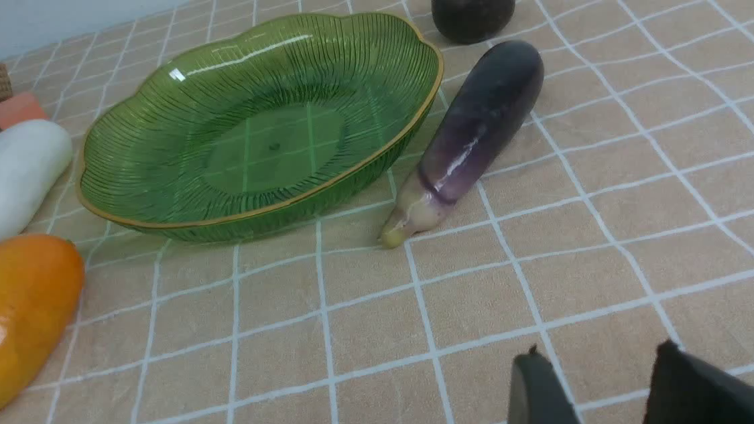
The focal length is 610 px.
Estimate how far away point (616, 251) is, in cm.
29.3
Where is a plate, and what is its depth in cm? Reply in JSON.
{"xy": [271, 121], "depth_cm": 47.1}
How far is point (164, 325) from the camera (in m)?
0.336
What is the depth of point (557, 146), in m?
0.362
